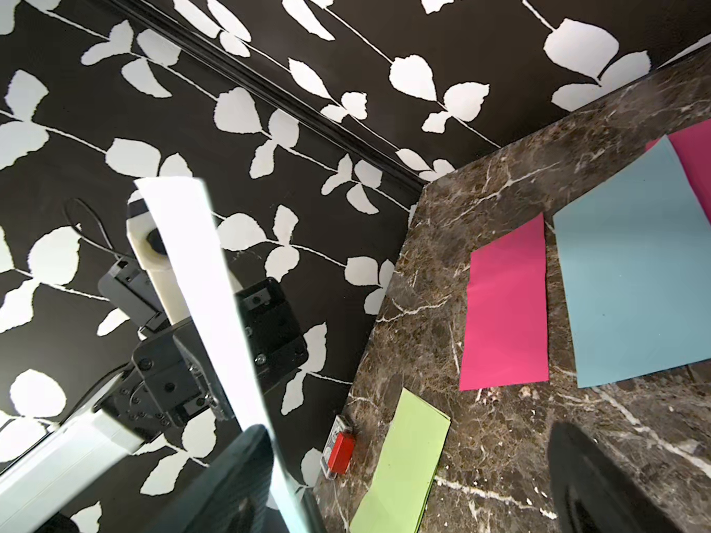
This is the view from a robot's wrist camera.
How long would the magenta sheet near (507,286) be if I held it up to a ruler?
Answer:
20.0cm
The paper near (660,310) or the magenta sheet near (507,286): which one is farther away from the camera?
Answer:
The magenta sheet
